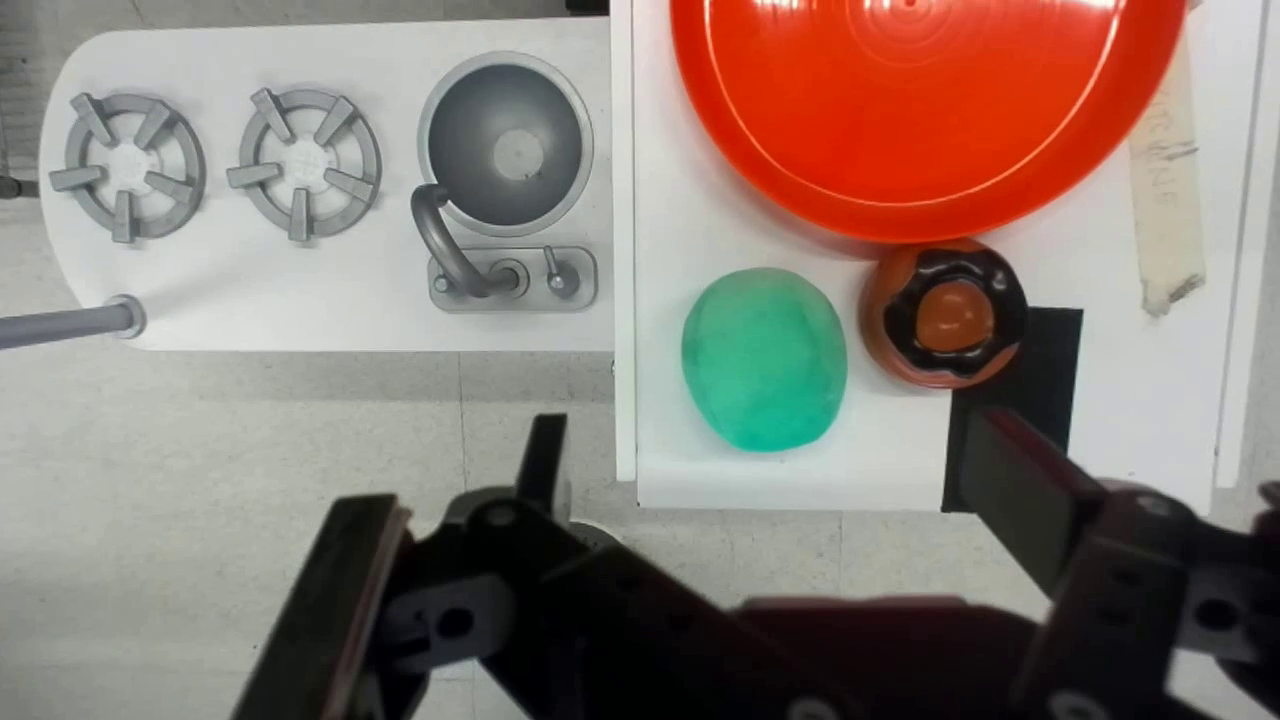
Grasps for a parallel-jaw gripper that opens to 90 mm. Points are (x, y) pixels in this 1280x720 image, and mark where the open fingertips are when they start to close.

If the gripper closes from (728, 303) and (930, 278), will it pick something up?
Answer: No

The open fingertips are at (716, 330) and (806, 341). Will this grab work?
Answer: No

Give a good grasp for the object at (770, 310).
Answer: [[671, 411], [856, 295]]

